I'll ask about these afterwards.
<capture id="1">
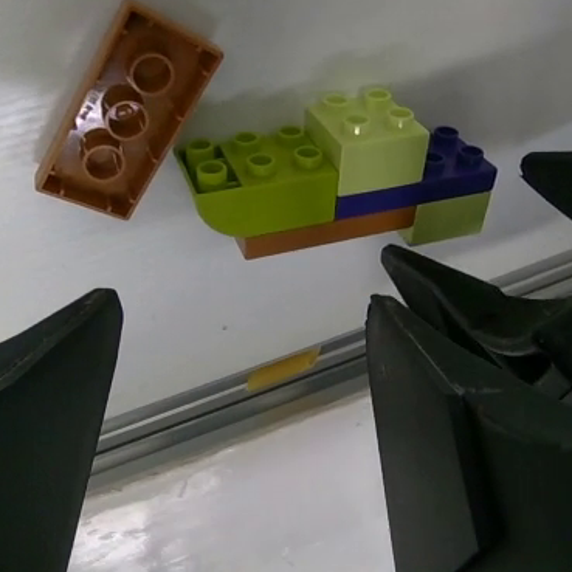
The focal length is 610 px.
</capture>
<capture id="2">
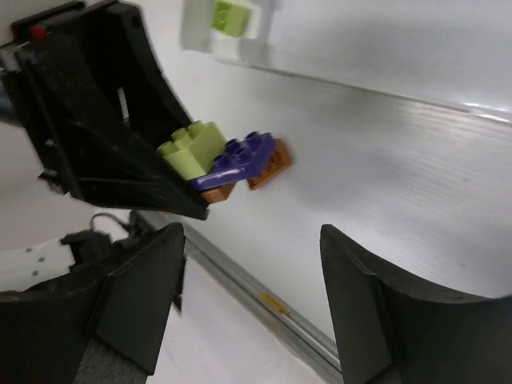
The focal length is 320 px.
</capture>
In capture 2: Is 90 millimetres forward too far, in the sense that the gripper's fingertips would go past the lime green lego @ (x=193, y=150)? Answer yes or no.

Yes.

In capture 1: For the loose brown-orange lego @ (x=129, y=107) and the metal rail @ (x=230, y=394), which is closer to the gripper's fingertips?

loose brown-orange lego

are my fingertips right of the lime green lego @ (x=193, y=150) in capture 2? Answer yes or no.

Yes.

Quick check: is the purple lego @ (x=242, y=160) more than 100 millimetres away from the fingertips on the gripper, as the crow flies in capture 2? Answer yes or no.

No.

